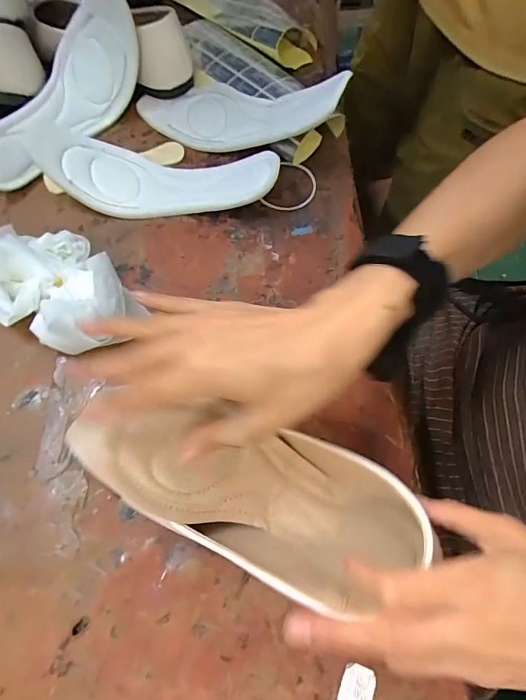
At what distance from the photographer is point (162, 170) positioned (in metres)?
0.421

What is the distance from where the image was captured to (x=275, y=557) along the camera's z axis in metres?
0.272

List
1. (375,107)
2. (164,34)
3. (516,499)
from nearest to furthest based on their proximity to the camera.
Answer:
(516,499), (164,34), (375,107)

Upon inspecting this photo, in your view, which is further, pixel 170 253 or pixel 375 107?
pixel 375 107

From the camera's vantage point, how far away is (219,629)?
26.9 cm

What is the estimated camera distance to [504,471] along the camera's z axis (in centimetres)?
32.4

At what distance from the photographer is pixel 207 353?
211mm

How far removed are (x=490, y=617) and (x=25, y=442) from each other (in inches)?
12.73

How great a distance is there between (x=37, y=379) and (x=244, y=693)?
0.270m

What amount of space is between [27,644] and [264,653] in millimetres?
153

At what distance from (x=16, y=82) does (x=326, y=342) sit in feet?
1.447

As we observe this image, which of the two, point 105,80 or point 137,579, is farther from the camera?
point 105,80

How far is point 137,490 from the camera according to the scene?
0.826 feet

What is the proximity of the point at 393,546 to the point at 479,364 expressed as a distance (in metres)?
0.196

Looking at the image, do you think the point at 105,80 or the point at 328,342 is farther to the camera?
the point at 105,80

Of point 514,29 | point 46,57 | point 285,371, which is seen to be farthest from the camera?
point 46,57

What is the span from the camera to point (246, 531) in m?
0.277

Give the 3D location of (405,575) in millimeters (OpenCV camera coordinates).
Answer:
(75, 118, 216)

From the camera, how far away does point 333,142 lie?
1.456ft

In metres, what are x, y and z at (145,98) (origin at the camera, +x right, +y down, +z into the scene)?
(-0.133, -0.286, 0.467)

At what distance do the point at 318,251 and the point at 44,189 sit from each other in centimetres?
28.7

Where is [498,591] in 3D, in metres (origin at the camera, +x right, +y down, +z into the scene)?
(0.119, 0.122, 0.207)

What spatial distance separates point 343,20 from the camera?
1.301 m
